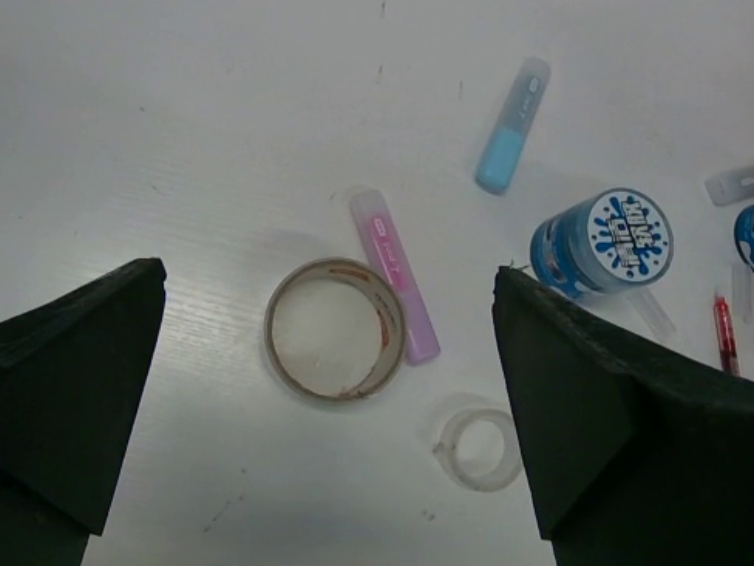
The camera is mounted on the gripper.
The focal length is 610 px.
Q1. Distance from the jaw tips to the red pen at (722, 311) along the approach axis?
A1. 0.150 m

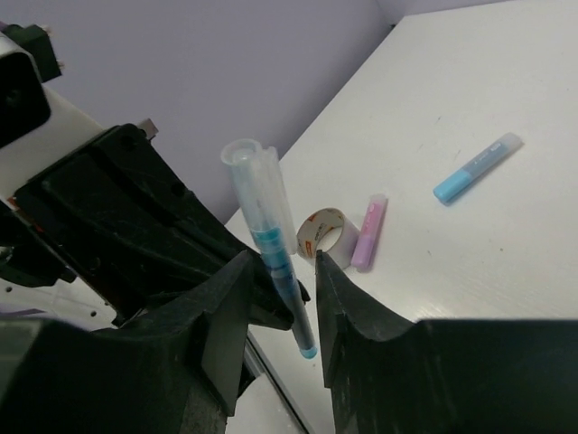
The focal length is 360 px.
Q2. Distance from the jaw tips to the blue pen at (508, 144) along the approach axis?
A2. 0.262 m

